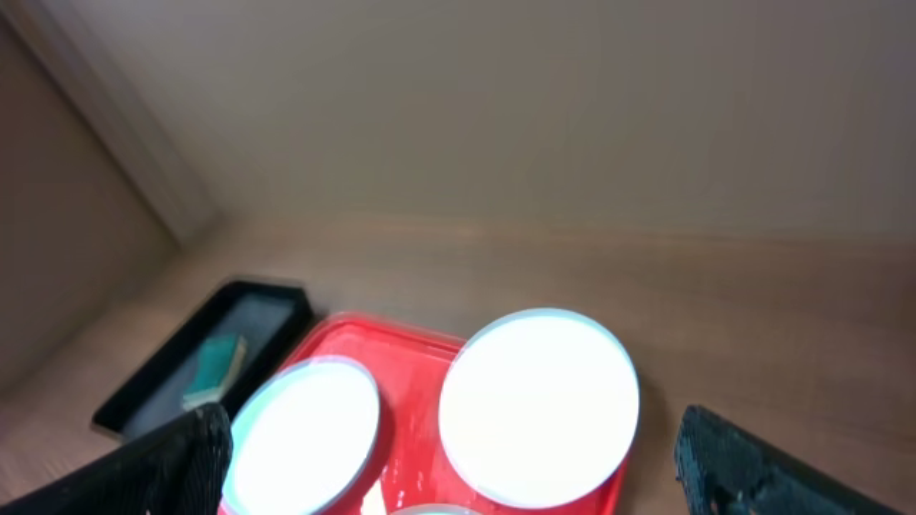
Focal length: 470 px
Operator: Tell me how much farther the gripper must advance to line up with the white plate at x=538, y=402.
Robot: Still 277 mm.
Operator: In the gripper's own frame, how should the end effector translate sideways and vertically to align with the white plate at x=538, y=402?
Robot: You'd move 80 mm right and 244 mm down.
